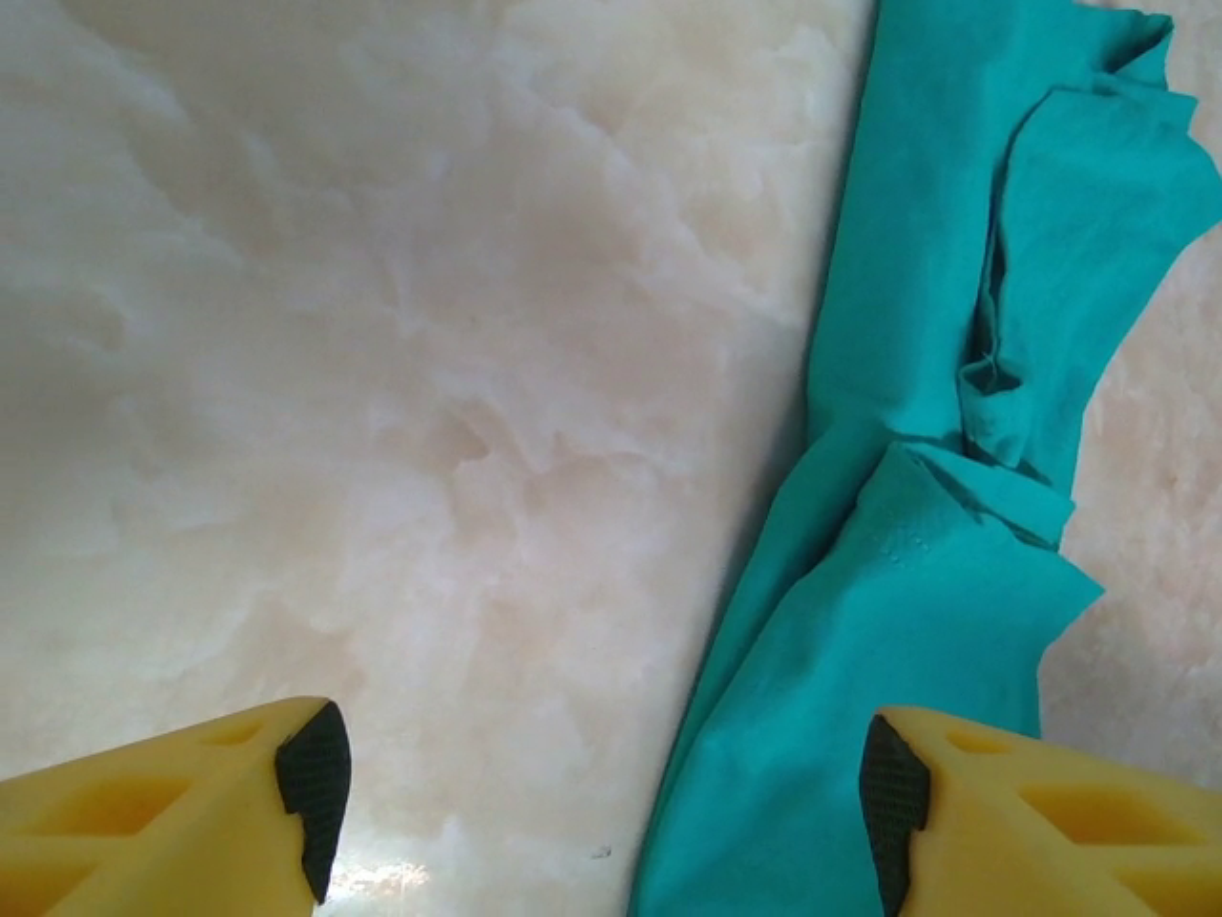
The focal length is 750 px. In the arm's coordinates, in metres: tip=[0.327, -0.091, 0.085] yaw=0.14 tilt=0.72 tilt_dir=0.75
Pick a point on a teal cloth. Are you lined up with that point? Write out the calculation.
Teal cloth: at (1028, 190)
Going straight down, the gripper lands at: (397, 612)
Offset right in the image ≈ 0.191 m
Offset up in the image ≈ 0.109 m
Image right, in the arm's axes = (cos(yaw), sin(yaw)) = (cos(0.14), sin(0.14)) = (0.990, 0.140)
Image up, in the arm's axes = (-sin(yaw), cos(yaw)) = (-0.140, 0.990)
Move = offset right · image right + offset up · image up = 0.191 · (0.990, 0.140) + 0.109 · (-0.140, 0.990) = (0.174, 0.135) m
Goal = tip + move = (0.327, -0.091) + (0.174, 0.135) = (0.501, 0.044) m
Distance to move = √(0.174² + 0.135²) = 0.220 m
Lined up (within 0.02 m)? 0.220 ≥ 0.02, so no
